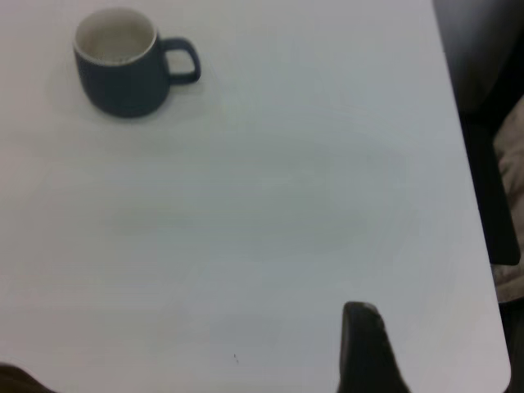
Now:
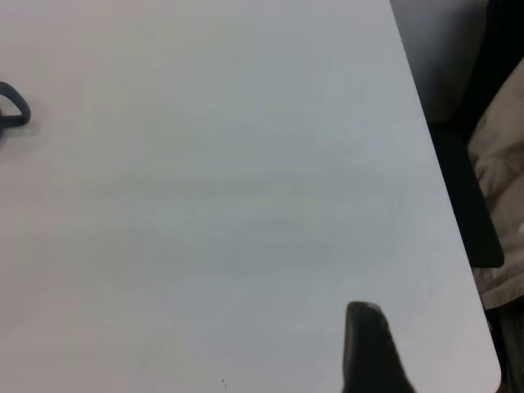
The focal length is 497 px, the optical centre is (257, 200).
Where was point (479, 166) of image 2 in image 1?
[503, 162]
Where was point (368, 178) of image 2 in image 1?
[395, 167]
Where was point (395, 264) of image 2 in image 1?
[415, 256]
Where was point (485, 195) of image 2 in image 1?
[507, 192]
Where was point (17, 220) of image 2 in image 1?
[41, 181]
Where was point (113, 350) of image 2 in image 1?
[130, 318]
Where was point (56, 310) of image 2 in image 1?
[76, 274]
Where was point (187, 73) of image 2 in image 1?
[218, 44]
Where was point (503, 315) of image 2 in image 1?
[511, 313]
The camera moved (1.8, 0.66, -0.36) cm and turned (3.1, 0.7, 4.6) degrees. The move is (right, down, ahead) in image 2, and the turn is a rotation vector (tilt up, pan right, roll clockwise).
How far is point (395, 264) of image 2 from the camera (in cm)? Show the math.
Match in image 1: (415, 256)
Lens distortion: small
Corrected for the turn = (415, 256) rotated by (-3.1, -0.7, -4.6) degrees = (414, 270)
Disparity in x = 414 - 395 = 19 px
Pixels from centre = 414 - 257 = 157 px
Depth = (focal length * move right - pixels from centre * move ahead) / disparity = (497 * 1.8 - 157 * (-0.36)) / 19 = (894.6 - (-56.52)) / 19 = 951.12 / 19 = 50.1 cm
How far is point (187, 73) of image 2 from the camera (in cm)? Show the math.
Match in image 1: (218, 44)
Lens distortion: small
Corrected for the turn = (218, 44) rotated by (-3.1, -0.7, -4.6) degrees = (201, 77)
Disparity in x = 201 - 187 = 14 px
Pixels from centre = 201 - 257 = -56 px
Depth = (focal length * move right - pixels from centre * move ahead) / disparity = (497 * 1.8 - (-56) * (-0.36)) / 14 = (894.6 - 20.16) / 14 = 874.44 / 14 = 62.5 cm
